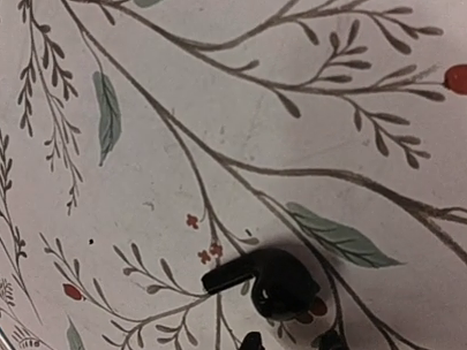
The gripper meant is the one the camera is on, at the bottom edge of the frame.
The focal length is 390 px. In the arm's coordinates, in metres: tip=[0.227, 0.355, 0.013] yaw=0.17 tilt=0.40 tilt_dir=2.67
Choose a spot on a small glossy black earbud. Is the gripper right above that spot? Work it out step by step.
Small glossy black earbud: at (285, 288)
Going straight down, the gripper lands at: (296, 334)
Error right in the picture ≈ -0.001 m
Error up in the picture ≈ 0.018 m
Picture right, in the arm's axes = (cos(yaw), sin(yaw)) = (cos(0.17), sin(0.17)) = (0.986, 0.169)
Picture up, in the arm's axes = (-sin(yaw), cos(yaw)) = (-0.169, 0.986)
Move = error right × picture right + error up × picture up = -0.001 × (0.986, 0.169) + 0.018 × (-0.169, 0.986) = (-0.004, 0.018) m
Target = tip + move = (0.227, 0.355) + (-0.004, 0.018) = (0.223, 0.373) m
Distance to move = √((-0.004)² + 0.018²) = 0.018 m
Lined up (within 0.02 m)? 0.018 < 0.02, so yes
